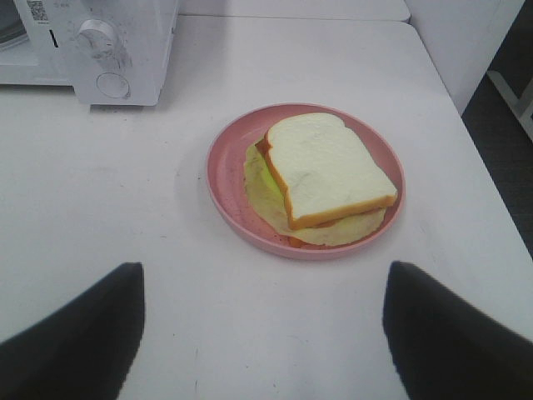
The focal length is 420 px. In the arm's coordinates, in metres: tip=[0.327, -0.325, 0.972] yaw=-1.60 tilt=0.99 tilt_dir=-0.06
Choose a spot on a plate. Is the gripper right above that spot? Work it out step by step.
Plate: at (228, 179)
Where the gripper would land: below the image
Error right in the image ~ -0.024 m
Error up in the image ~ 0.224 m
Image right, in the arm's axes = (cos(yaw), sin(yaw)) = (cos(-1.60), sin(-1.60)) = (-0.029, -1.000)
Image up, in the arm's axes = (-sin(yaw), cos(yaw)) = (1.000, -0.029)
Move = error right * image right + error up * image up = -0.024 * (-0.029, -1.000) + 0.224 * (1.000, -0.029) = (0.225, 0.018) m
New position = tip + move = (0.327, -0.325) + (0.225, 0.018) = (0.552, -0.307) m
Length of the move = sqrt(0.225**2 + 0.018**2) = 0.226 m
Lined up (within 0.02 m)? 0.226 >= 0.02, so no
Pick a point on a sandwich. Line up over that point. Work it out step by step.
Sandwich: at (324, 170)
Where the gripper would land: below the image
Error right in the image ~ 0.072 m
Error up in the image ~ 0.204 m
Image right, in the arm's axes = (cos(yaw), sin(yaw)) = (cos(-1.60), sin(-1.60)) = (-0.029, -1.000)
Image up, in the arm's axes = (-sin(yaw), cos(yaw)) = (1.000, -0.029)
Move = error right * image right + error up * image up = 0.072 * (-0.029, -1.000) + 0.204 * (1.000, -0.029) = (0.202, -0.078) m
New position = tip + move = (0.327, -0.325) + (0.202, -0.078) = (0.529, -0.403) m
Length of the move = sqrt(0.202**2 + (-0.078)**2) = 0.217 m
Already lined up (within 0.02 m)? 0.217 >= 0.02, so no
